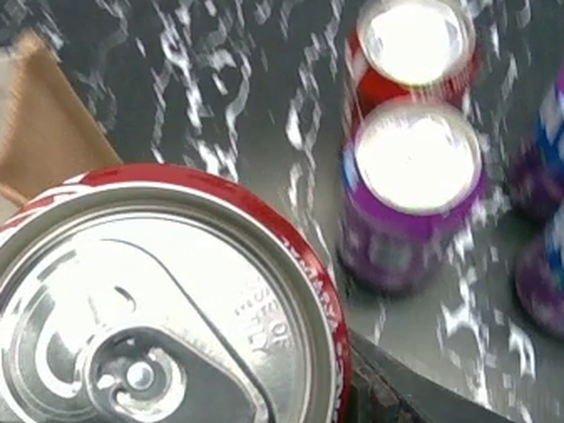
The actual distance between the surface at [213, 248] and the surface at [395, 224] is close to 21.4 cm.
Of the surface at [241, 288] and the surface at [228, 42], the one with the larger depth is the surface at [228, 42].
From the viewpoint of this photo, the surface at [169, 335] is 9.7 cm away.
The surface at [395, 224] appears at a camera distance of 30.7 cm.
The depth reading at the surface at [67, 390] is 9.4 cm.
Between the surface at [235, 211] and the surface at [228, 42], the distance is 39.4 cm.
